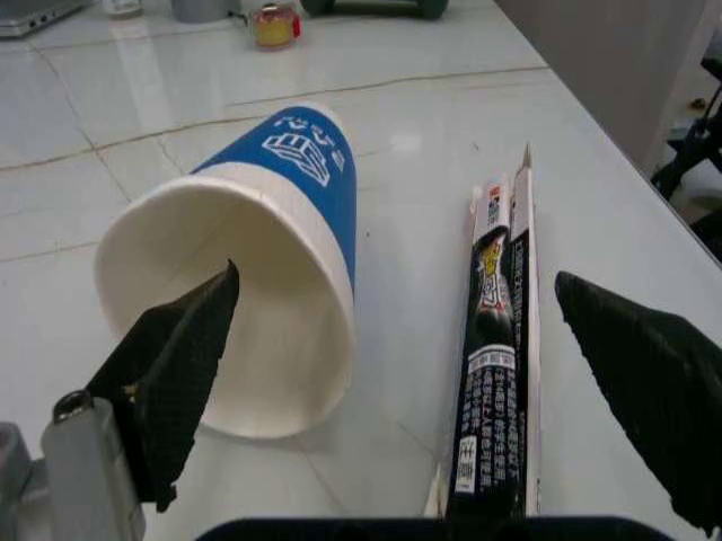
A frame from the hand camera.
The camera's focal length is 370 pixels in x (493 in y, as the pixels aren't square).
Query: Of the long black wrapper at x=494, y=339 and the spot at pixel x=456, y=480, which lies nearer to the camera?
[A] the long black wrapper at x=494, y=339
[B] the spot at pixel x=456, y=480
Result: B
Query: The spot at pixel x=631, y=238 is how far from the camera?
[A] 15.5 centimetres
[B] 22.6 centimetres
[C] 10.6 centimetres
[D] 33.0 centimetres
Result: B
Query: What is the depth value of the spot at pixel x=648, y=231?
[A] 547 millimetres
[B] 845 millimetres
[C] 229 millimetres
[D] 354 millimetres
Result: C
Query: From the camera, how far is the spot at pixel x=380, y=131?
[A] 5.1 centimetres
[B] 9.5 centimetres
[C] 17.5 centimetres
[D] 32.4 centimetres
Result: D
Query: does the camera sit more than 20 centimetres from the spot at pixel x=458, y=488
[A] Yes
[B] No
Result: B
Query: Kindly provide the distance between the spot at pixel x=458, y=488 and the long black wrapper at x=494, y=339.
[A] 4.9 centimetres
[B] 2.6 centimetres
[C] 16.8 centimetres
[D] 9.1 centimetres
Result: A
